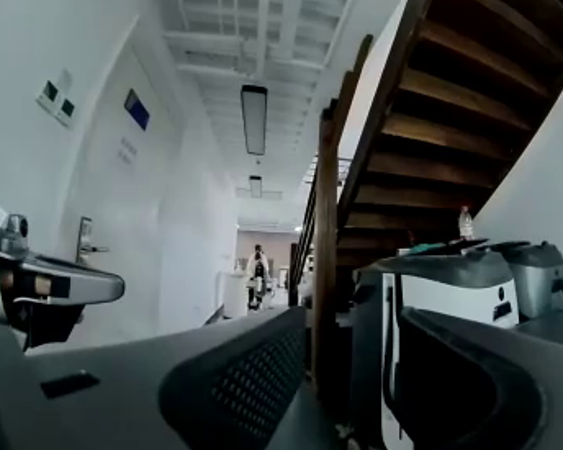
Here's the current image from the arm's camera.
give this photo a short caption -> white hallway beside a wooden staircase
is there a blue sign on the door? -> yes, there's a small blue sign on the white door.
What's the z-distance of the wooden staircase at (480,92) from the camera, in feet? No need to be exact. Leave out the unit. -> 3
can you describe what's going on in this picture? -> it's a low view down a white indoor hallway, with a closed white door on the left and the underside of a brown staircase on the right. dark gripper parts and some grey and white equipment fill the foreground. long light fixtures hang from the white ceiling, and there's a black and white upright shape at the far end.
I want the depth gap: how far behind the machine at (539,282) is pixel (259,113), in feet? No need to be exact. Leave out the unit. -> 4
Given pixel (365,56) and pixel (157,249), return the one farther from the camera. -> pixel (157,249)
What's the straight distance from the wooden staircase at (480,92) over to the machine at (539,282), in feet? No need to be exact. Leave out the unit. -> 4
